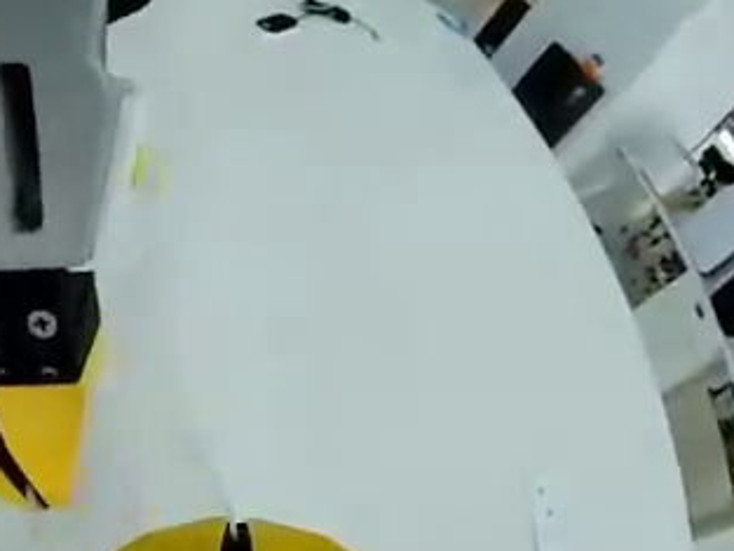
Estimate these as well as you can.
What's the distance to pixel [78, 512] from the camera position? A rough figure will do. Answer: Approximately 11 in.
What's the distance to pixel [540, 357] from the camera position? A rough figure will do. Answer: Approximately 28 in.
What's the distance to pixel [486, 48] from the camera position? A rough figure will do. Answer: Approximately 124 in.
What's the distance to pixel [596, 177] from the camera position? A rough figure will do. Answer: Approximately 106 in.
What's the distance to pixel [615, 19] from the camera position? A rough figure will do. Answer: Approximately 91 in.
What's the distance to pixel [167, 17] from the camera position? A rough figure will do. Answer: Approximately 26 in.
